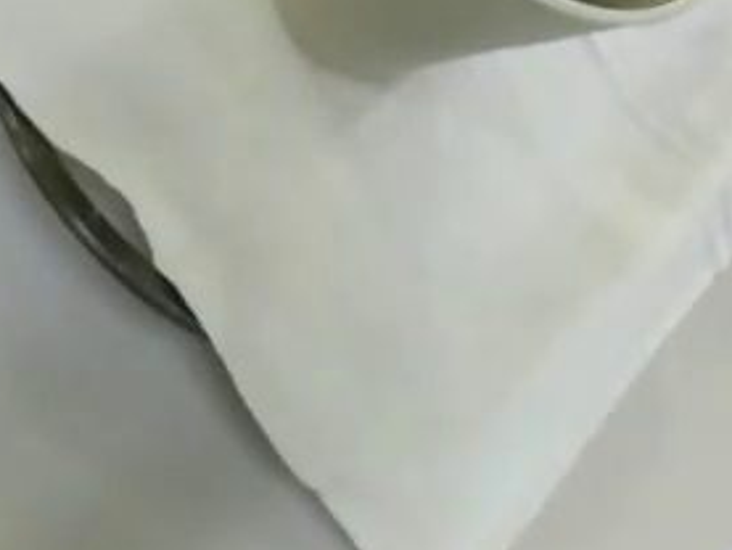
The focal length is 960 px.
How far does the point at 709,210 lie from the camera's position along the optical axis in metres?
0.407

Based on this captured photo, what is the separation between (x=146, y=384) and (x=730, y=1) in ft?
0.969

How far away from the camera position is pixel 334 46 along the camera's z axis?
30.7 centimetres

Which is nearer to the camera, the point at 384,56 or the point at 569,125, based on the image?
the point at 384,56

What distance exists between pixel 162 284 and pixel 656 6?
18.9cm

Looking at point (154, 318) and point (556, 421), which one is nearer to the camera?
point (154, 318)

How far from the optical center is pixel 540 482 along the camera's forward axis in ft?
1.254

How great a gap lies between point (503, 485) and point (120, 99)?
8.20 inches

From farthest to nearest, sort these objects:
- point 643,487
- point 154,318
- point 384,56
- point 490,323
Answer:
point 643,487 > point 490,323 > point 154,318 > point 384,56

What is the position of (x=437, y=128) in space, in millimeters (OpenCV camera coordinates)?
(27, -54, 354)

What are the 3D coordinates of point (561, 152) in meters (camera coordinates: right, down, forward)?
(0.078, -0.048, 0.373)

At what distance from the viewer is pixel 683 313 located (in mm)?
403

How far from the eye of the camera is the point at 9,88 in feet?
0.939

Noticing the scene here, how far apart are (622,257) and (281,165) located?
0.454 ft

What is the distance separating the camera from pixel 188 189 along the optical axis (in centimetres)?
31.8

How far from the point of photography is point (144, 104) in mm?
309

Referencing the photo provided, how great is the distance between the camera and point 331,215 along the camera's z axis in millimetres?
340

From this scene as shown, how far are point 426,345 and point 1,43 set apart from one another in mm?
184

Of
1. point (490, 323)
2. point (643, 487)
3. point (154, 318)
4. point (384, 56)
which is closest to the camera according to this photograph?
point (384, 56)

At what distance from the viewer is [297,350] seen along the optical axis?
33.2 centimetres

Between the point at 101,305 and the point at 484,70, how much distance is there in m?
0.167

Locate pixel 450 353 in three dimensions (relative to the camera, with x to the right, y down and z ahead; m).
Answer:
(0.032, 0.029, 0.360)

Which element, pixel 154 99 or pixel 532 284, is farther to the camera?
pixel 532 284
